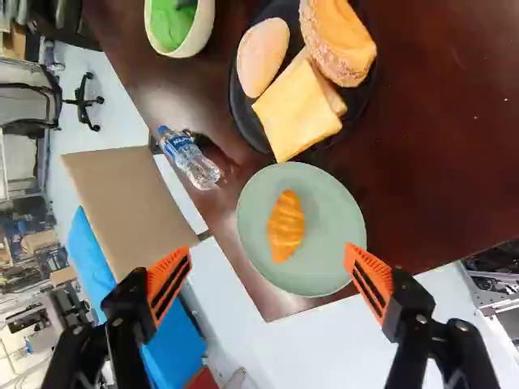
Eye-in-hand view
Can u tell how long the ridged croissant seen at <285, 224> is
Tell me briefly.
The object referred to as the ridged croissant seen at <285, 224> is roughly 5.1 inches long.
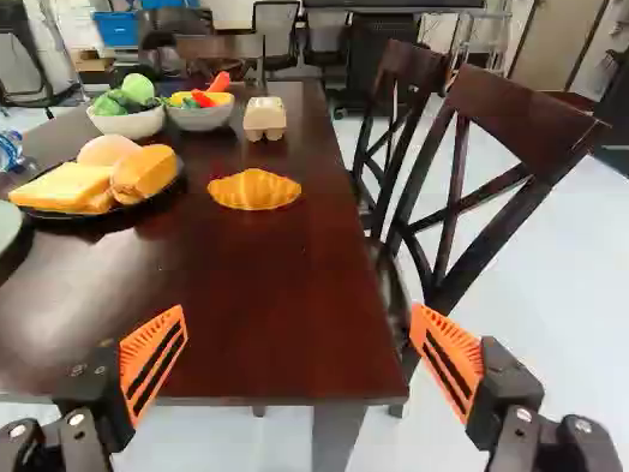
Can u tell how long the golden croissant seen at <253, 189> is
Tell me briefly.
The object referred to as the golden croissant seen at <253, 189> is roughly 5.7 inches long.
